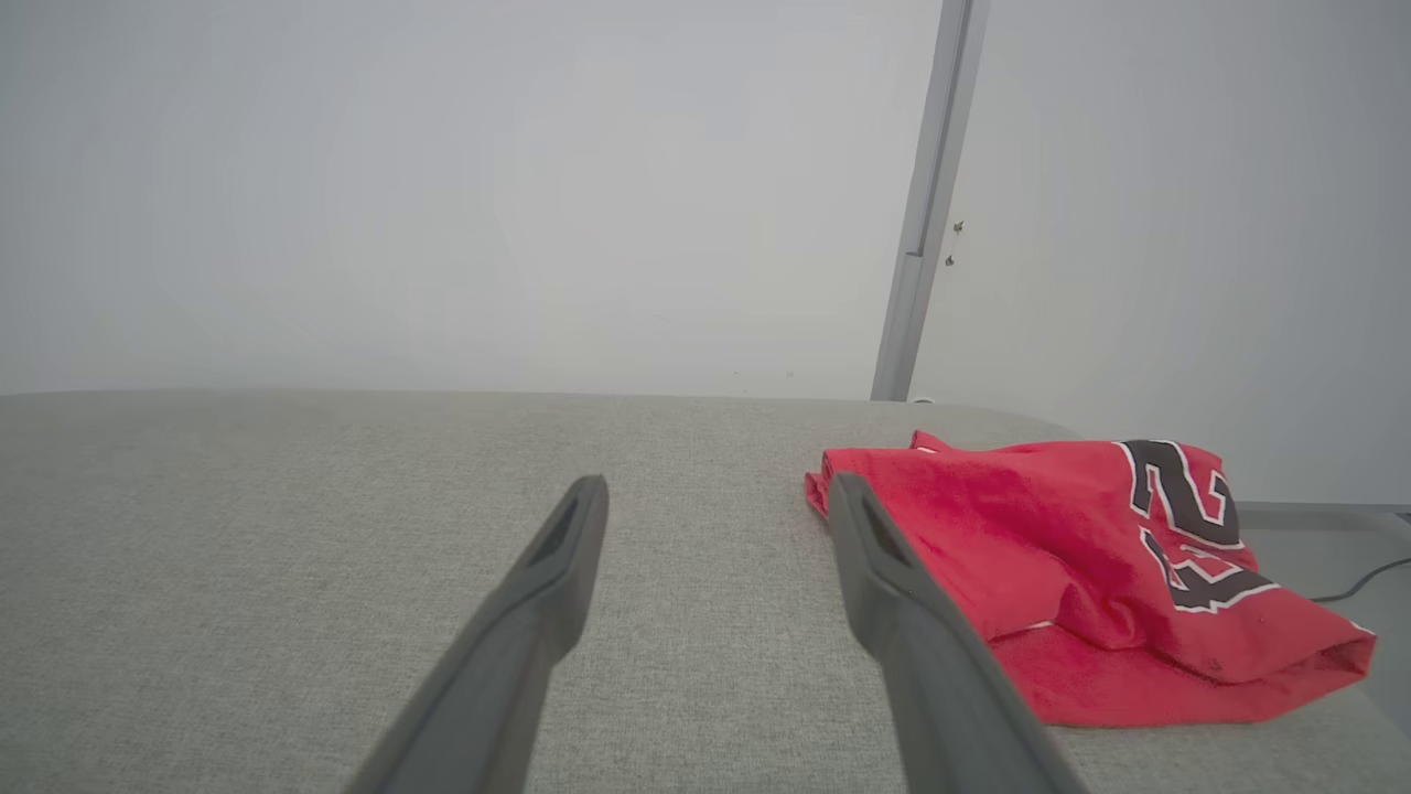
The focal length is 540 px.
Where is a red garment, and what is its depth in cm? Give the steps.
Location: (1089, 560)
Opposite edges: (1084, 725), (1095, 442)
Apparent size = √((1095 - 1084)² + (725 - 442)²) = 283 px
Physical size ≈ 13.5 cm
Distance from the camera = focal length × physical size / apparent size = 540 × 13.5 / 283 = 25.8 cm
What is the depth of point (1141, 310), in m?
0.720
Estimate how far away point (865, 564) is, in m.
0.084
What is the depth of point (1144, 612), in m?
0.235
